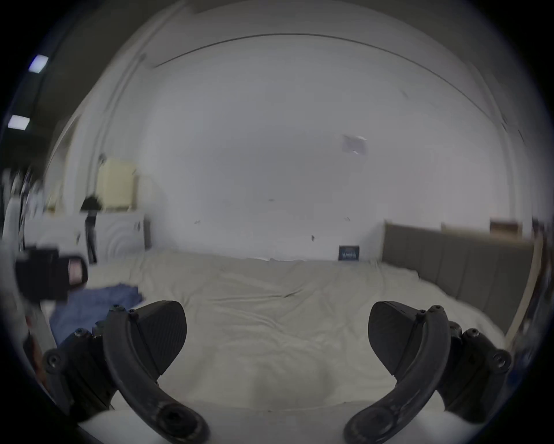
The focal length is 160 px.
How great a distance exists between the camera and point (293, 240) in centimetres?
126.6

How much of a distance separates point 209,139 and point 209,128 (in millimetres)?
119

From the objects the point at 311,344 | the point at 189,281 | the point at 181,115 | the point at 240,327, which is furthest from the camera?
the point at 181,115

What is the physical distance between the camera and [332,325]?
436mm

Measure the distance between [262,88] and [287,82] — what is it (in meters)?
0.246

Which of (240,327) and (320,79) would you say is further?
(320,79)

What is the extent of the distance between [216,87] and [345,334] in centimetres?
207.9

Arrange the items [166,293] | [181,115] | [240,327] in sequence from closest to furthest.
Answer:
[240,327] < [166,293] < [181,115]

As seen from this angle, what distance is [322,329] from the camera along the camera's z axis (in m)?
0.423

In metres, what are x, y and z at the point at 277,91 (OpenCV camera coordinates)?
(0.002, -1.188, 1.193)

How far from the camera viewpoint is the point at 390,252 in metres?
0.968

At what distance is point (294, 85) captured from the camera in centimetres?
117.2

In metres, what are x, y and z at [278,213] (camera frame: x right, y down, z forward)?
(0.008, -0.065, 1.265)

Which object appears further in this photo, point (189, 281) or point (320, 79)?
point (320, 79)

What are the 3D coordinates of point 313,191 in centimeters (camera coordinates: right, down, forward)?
(28.4, -23.4, 123.2)

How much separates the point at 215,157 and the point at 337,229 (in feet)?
3.860

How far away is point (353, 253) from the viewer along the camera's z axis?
122.2 cm

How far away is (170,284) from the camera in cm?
66.1

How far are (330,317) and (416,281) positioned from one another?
1.611 feet

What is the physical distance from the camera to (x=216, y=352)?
326 millimetres

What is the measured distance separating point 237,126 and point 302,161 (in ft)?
2.135

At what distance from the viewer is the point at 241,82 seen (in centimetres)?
121.3

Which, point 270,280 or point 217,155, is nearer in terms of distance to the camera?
point 270,280
